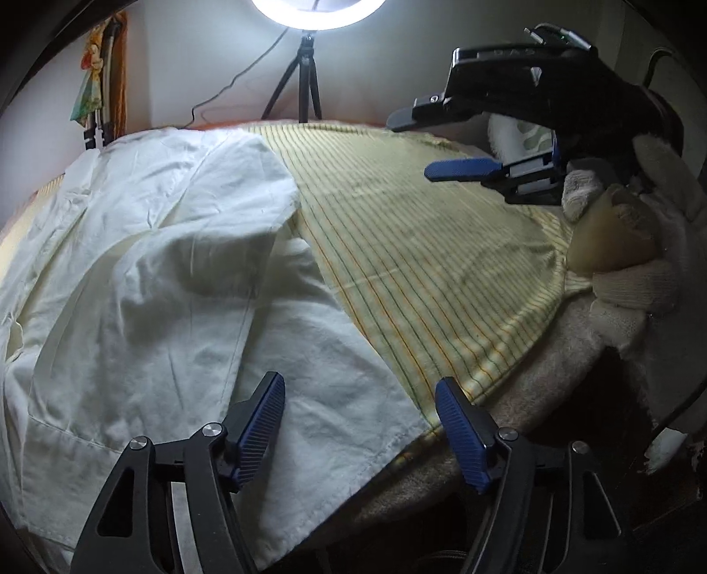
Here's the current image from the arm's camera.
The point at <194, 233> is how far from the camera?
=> 13.2 centimetres
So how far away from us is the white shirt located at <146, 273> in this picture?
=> 12.9 centimetres
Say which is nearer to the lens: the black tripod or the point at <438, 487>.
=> The point at <438, 487>
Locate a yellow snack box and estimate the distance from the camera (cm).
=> Not in frame
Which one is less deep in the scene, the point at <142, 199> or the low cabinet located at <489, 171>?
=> Not in the image
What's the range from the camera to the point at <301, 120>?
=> 39.8 centimetres
